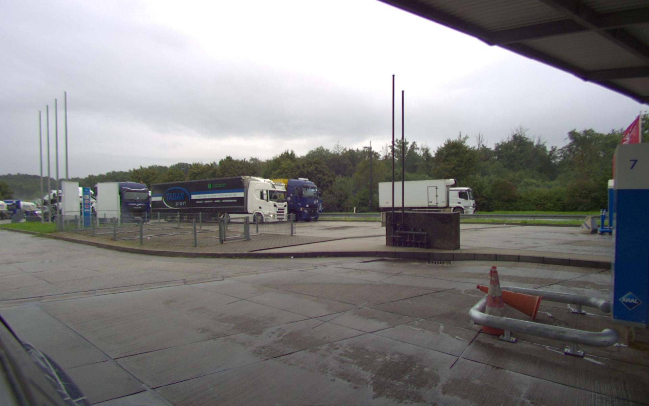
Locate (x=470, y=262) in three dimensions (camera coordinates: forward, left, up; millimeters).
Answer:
(8593, -3847, -1501)

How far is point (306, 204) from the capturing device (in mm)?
30454

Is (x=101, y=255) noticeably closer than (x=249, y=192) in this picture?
Yes

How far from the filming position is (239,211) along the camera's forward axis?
1175 inches

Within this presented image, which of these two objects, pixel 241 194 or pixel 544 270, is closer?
pixel 544 270

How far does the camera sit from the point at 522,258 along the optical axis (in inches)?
330

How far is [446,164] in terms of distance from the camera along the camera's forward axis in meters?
43.5

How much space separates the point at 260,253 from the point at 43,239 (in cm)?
1493

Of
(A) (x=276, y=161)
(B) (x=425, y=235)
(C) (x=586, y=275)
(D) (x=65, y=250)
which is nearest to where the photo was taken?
(C) (x=586, y=275)

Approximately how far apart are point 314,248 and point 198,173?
57004mm

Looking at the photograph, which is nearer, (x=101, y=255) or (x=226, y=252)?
(x=226, y=252)

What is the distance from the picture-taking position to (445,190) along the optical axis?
35.3m

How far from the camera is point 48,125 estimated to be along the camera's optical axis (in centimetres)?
2839

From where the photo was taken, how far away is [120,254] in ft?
36.1

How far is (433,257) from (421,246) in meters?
0.88

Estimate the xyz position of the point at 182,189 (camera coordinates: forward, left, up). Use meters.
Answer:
(33.53, 13.64, 1.15)

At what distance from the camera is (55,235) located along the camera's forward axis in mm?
18035

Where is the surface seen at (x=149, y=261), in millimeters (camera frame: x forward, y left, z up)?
(9673, 4861, -1650)

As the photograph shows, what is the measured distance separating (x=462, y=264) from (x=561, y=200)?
37496 mm

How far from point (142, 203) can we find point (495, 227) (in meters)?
28.3

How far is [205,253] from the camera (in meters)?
9.93

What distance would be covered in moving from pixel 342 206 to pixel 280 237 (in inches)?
1528

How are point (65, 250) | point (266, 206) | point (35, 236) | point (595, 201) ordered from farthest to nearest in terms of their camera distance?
point (595, 201)
point (266, 206)
point (35, 236)
point (65, 250)
